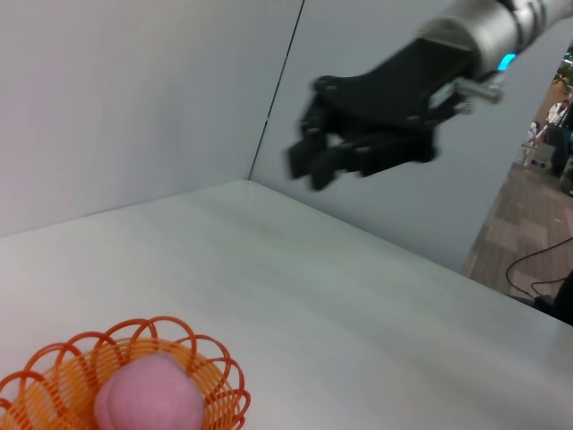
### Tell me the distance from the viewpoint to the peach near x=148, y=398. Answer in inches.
12.1 inches

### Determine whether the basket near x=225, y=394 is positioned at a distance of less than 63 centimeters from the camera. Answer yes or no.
yes

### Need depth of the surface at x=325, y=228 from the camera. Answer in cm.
83.4 centimeters

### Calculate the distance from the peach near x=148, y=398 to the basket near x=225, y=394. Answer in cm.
7.8 centimeters

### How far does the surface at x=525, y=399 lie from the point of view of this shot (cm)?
54.9 centimeters

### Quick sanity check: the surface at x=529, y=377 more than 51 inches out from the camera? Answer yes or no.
no

